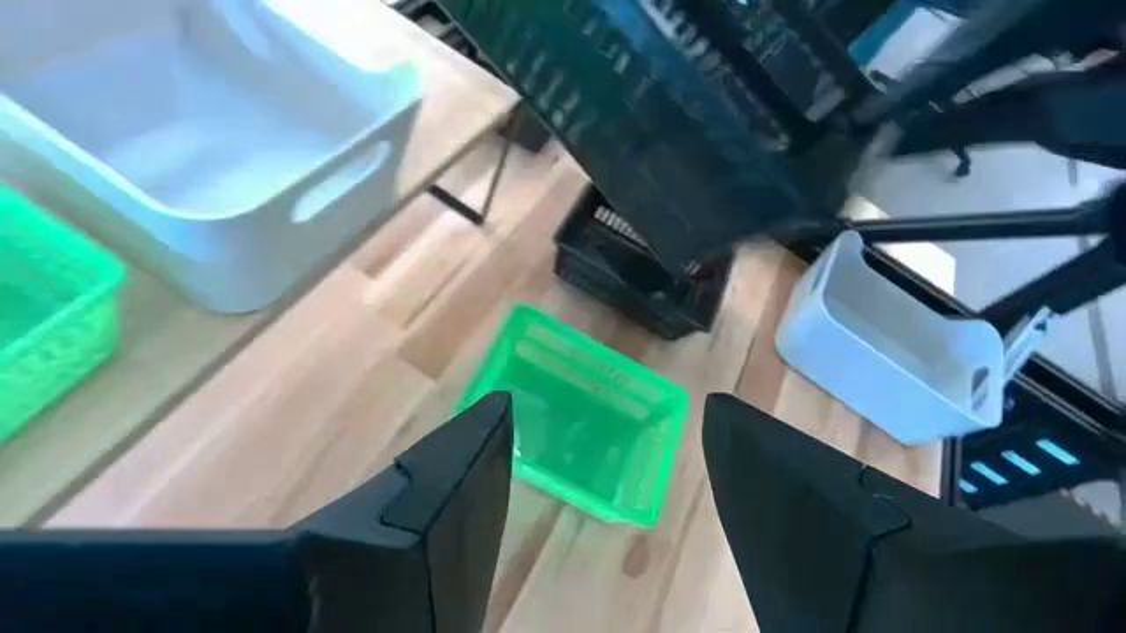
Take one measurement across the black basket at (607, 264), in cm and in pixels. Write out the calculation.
Real size ≈ 15.7 cm
Edge pixels: (559, 229), (718, 307)
Size in pixels = √((718 - 559)² + (307 - 229)²) = 177 px
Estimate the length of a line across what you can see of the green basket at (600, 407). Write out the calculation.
Real size ≈ 11.6 cm
Edge pixels: (544, 490), (616, 353)
Size in pixels = √((616 - 544)² + (490 - 353)²) = 155 px
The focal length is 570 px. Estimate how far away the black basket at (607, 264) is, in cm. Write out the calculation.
Depth = focal length · real size / size in pixels = 570 · 15.7 / 177 = 50.6 cm
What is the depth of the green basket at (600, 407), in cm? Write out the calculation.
Depth = focal length · real size / size in pixels = 570 · 11.6 / 155 = 42.7 cm
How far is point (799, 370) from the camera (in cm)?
56.8
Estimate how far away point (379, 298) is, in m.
0.46
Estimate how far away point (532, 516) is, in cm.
41.1
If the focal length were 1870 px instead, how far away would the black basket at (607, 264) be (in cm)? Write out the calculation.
Depth = focal length · real size / size in pixels = 1870 · 15.7 / 177 = 165.9 cm
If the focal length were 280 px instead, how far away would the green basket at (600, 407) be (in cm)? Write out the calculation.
Depth = focal length · real size / size in pixels = 280 · 11.6 / 155 = 21.0 cm
